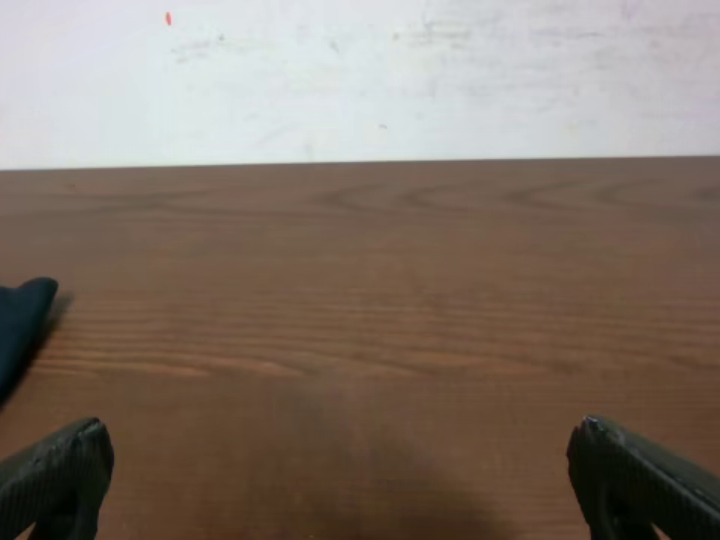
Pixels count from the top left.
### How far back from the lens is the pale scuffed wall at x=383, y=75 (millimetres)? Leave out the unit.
546

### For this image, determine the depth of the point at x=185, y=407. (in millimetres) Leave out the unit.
298

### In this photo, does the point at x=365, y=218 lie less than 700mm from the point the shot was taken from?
Yes

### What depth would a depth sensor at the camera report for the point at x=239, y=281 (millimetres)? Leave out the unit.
404

